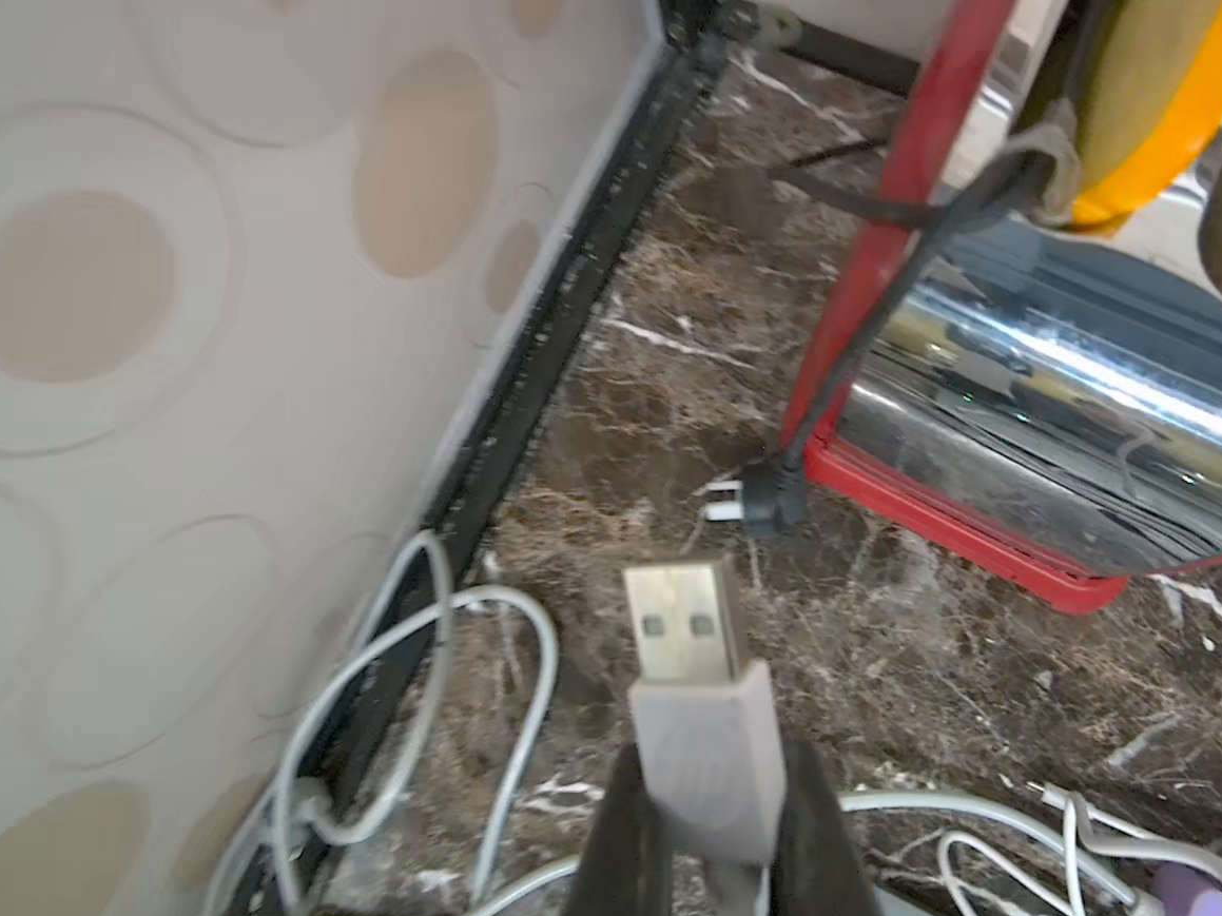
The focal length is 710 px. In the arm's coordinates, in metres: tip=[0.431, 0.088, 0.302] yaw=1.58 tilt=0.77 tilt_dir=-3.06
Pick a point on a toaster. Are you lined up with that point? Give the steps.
Toaster: pixel (1111, 359)
Spot straight below the gripper: (713, 779)
Offset right in the image ~ 0.120 m
Offset up in the image ~ 0.092 m
Image right, in the arm's axes = (cos(yaw), sin(yaw)) = (cos(1.58), sin(1.58)) = (-0.009, 1.000)
Image up, in the arm's axes = (-sin(yaw), cos(yaw)) = (-1.000, -0.009)
Move = offset right * image right + offset up * image up = 0.120 * (-0.009, 1.000) + 0.092 * (-1.000, -0.009) = (-0.093, 0.119) m
New position = tip + move = (0.431, 0.088) + (-0.093, 0.119) = (0.338, 0.207) m
Distance to move = sqrt((-0.093)**2 + 0.119**2) = 0.151 m
Lined up (within 0.02 m)? 0.151 >= 0.02, so no
